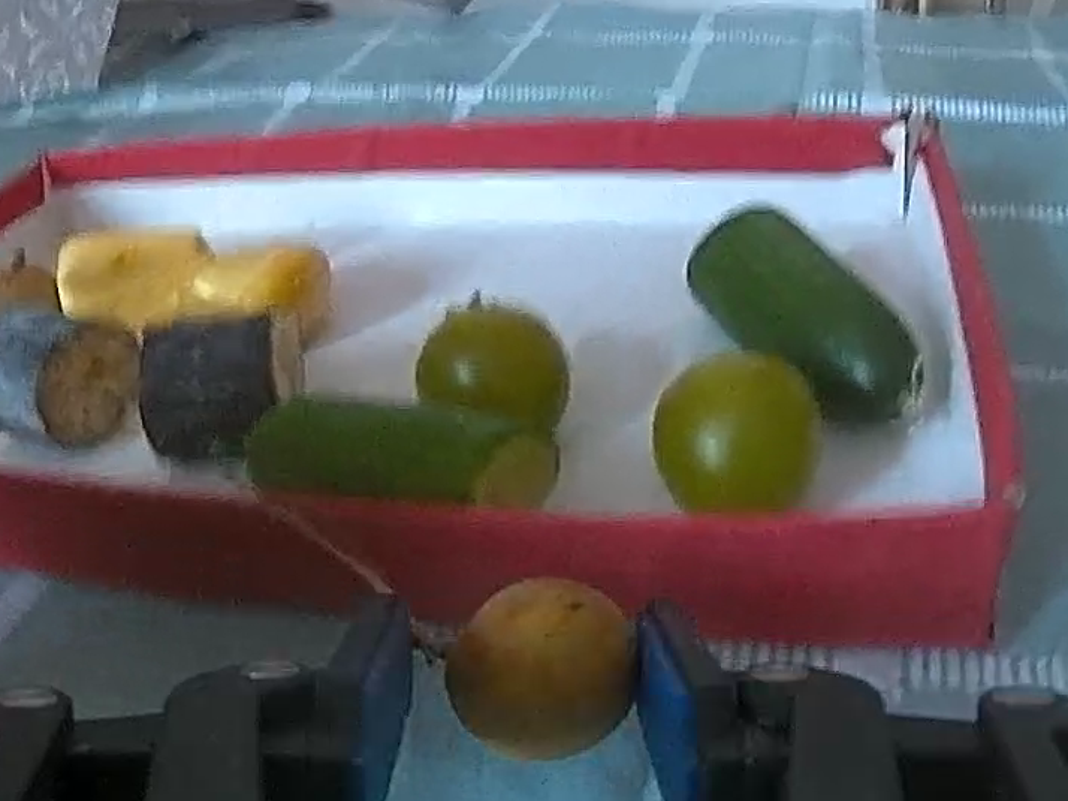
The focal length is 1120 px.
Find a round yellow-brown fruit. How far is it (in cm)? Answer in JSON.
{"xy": [540, 668], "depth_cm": 12.4}
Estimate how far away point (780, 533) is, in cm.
18.2
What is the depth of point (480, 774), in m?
0.183
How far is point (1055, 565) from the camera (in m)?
0.209
